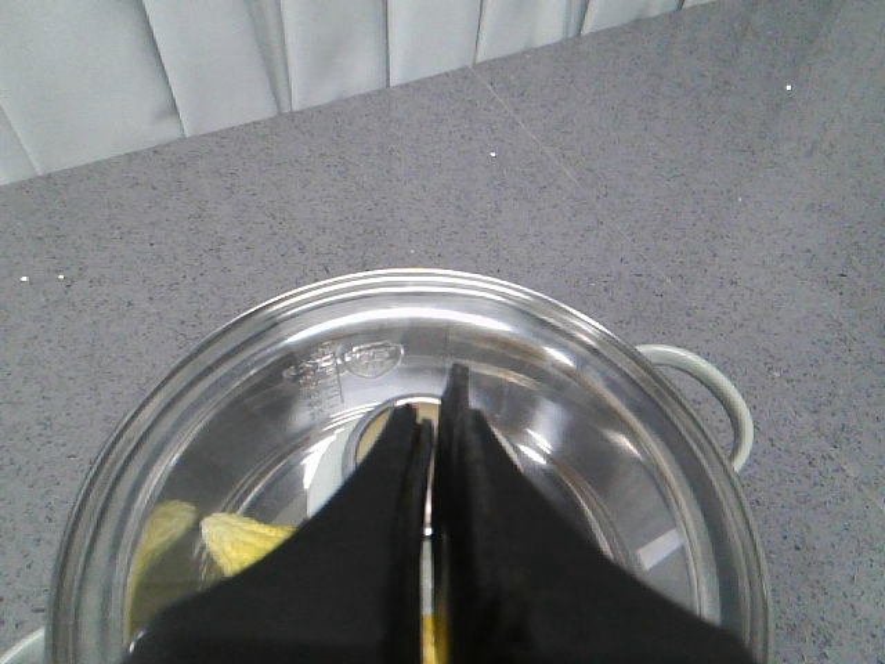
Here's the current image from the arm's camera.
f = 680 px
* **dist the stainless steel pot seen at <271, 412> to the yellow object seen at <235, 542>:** 5.6 centimeters
